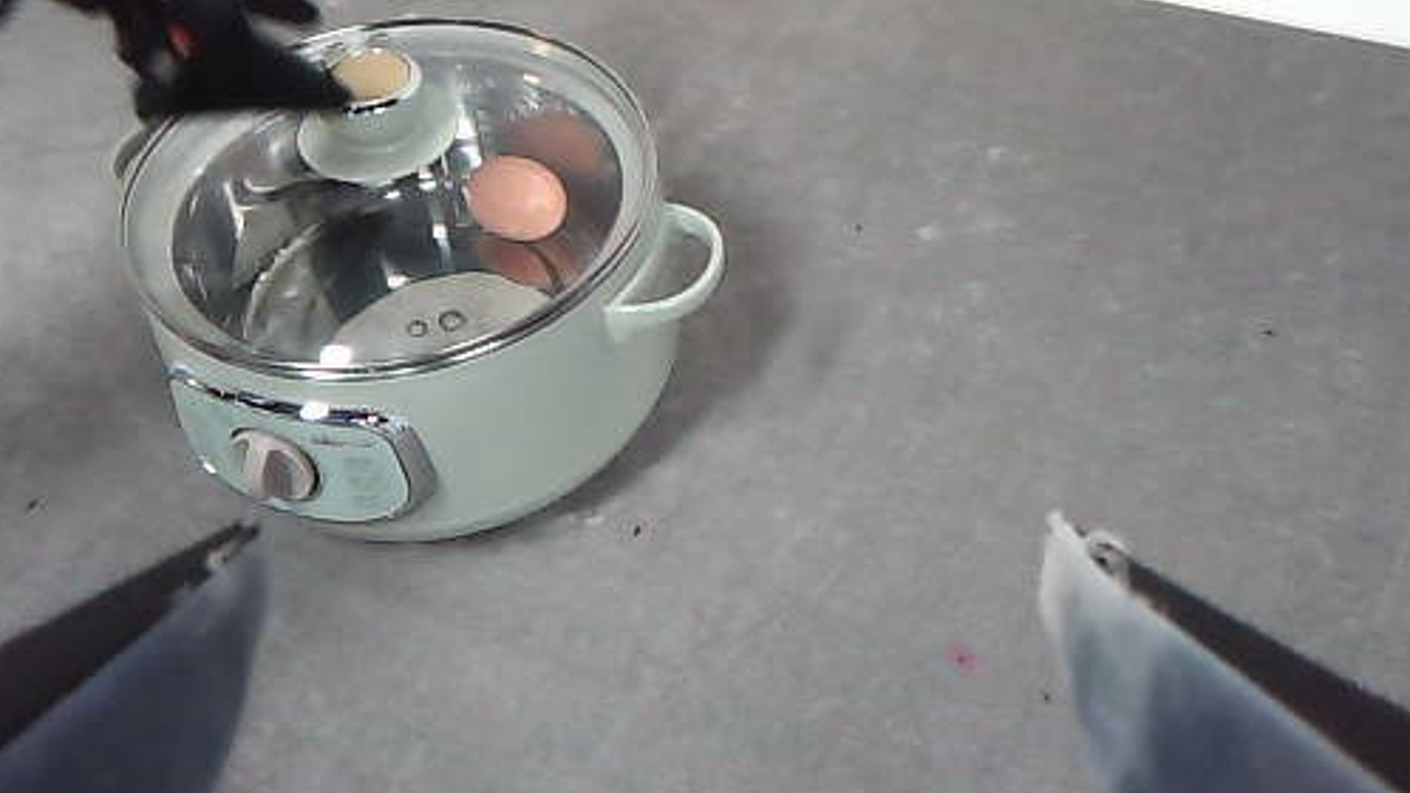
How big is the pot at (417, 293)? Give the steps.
Physical span ≈ 24.4 cm
Opposite edges: (176, 412), (653, 145)
Apparent span = √((653 − 176)² + (412 − 145)²) = 547 px
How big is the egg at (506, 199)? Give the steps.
Physical span ≈ 5.2 cm
Opposite edges: (468, 199), (564, 199)
Apparent span = 564 − 468 = 96 px
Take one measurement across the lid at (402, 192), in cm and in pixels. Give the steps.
Physical span ≈ 23.7 cm
Opposite edges: (130, 261), (647, 132)
Apparent span = √((647 − 130)² + (261 − 132)²) = 533 px
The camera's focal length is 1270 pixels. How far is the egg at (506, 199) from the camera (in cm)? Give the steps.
Distance from the camera = focal length × physical span ÷ apparent span = 1270 × 5.2 ÷ 96 = 68.8 cm
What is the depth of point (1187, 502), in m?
0.594
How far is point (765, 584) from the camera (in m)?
0.576
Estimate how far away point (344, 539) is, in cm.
60.3
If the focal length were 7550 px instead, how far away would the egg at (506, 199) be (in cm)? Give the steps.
Distance from the camera = focal length × physical span ÷ apparent span = 7550 × 5.2 ÷ 96 = 409.0 cm
